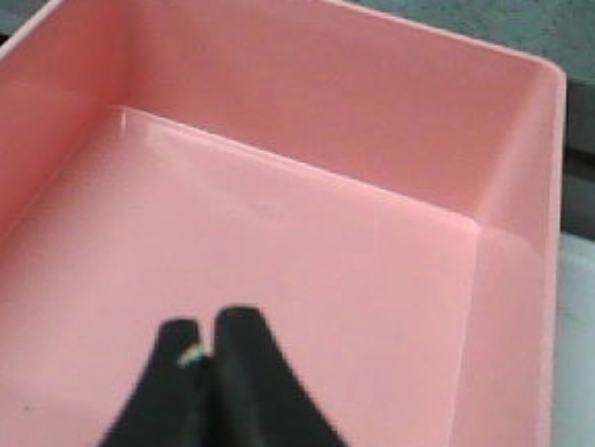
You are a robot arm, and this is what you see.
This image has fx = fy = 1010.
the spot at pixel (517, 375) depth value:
37.4 cm
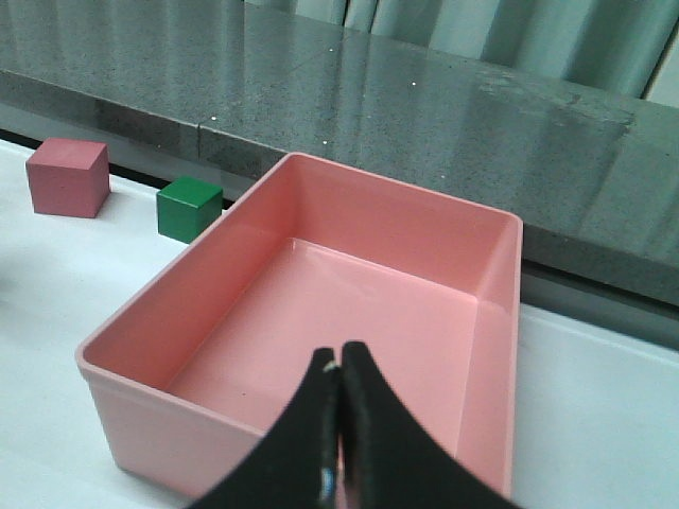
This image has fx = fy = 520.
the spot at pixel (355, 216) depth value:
54.0 cm
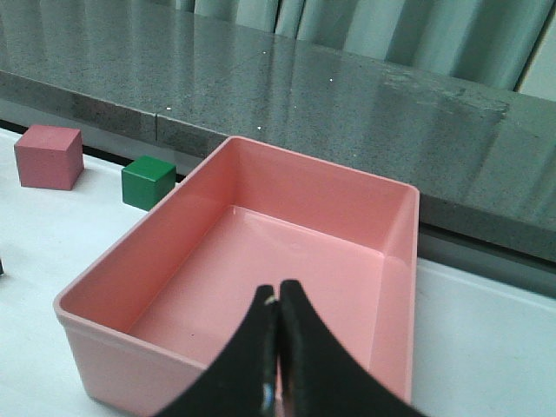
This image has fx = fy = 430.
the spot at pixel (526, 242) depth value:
50.3 cm
